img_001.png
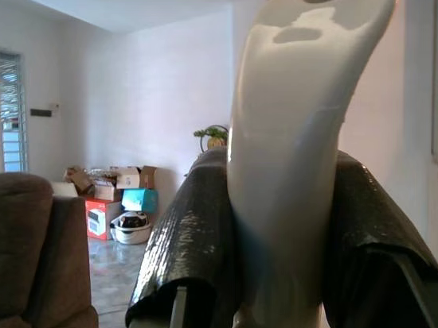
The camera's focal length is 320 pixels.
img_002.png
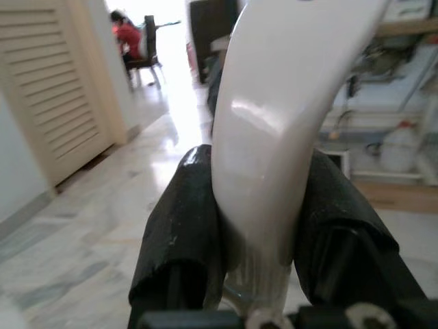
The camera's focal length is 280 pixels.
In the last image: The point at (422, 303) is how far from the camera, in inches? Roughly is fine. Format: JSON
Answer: {"result_in": 3}
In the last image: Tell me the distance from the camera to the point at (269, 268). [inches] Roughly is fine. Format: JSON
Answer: {"result_in": 3}
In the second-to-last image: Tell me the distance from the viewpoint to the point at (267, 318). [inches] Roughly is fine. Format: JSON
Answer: {"result_in": 3}
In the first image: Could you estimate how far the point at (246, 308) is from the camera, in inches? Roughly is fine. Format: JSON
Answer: {"result_in": 3}
